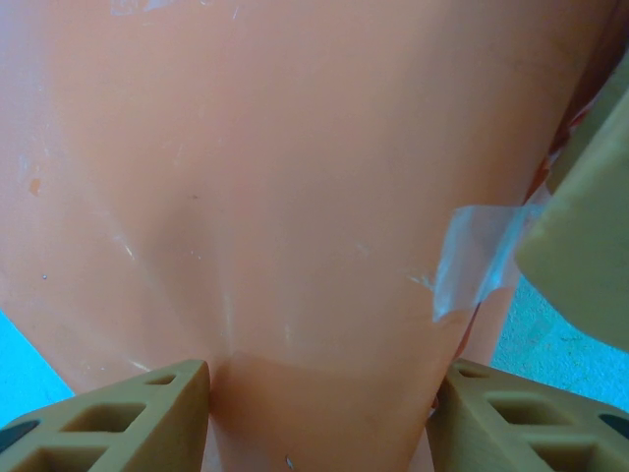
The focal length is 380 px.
Q: Of pixel [216, 371] and pixel [456, 225], which is a longer way from the camera?
A: Pixel [216, 371]
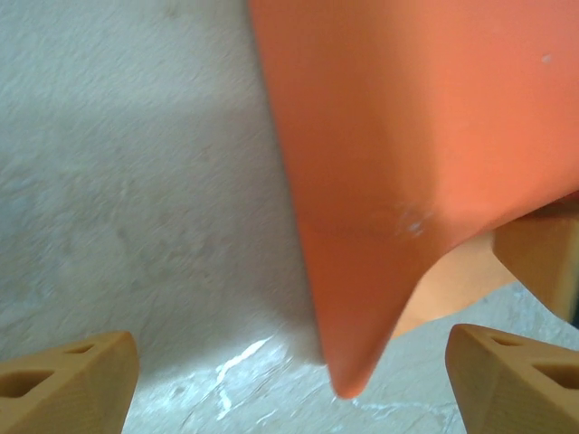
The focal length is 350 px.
Q: Of pixel [109, 305] and pixel [71, 395], which is a longer way from the camera?
A: Pixel [109, 305]
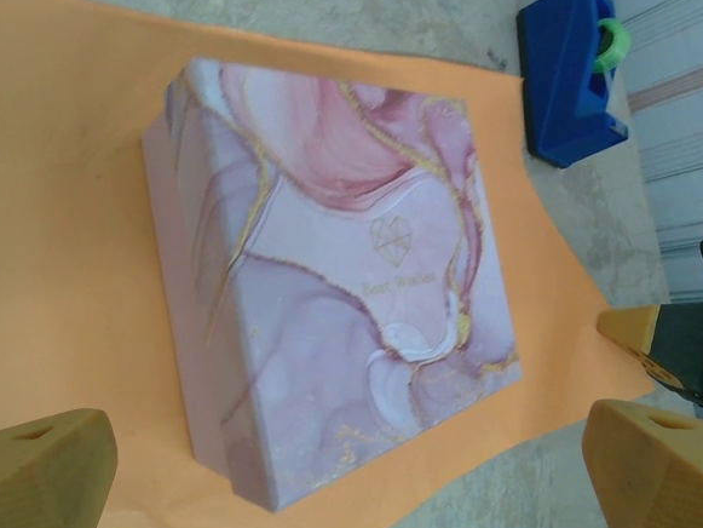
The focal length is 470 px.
Q: Of pixel [460, 423] and pixel [6, 216], which is a longer way from the camera?
A: Pixel [460, 423]
